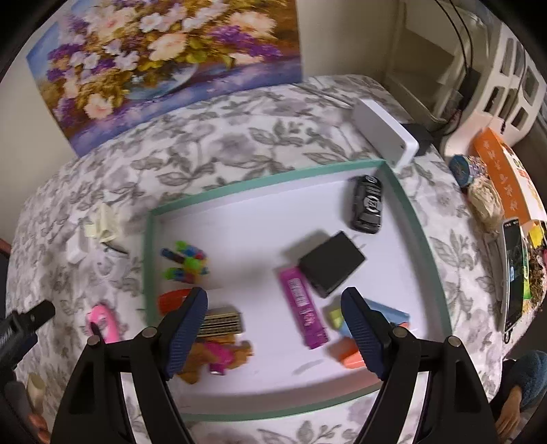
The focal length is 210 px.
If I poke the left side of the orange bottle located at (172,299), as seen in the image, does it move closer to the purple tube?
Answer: yes
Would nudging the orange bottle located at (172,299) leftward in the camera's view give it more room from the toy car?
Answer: yes
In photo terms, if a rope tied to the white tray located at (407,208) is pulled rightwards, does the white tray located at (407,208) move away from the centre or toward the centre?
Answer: away from the centre
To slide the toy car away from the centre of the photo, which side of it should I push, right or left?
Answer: left
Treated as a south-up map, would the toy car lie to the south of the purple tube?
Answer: yes
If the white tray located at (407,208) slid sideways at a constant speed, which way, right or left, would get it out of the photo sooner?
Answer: right
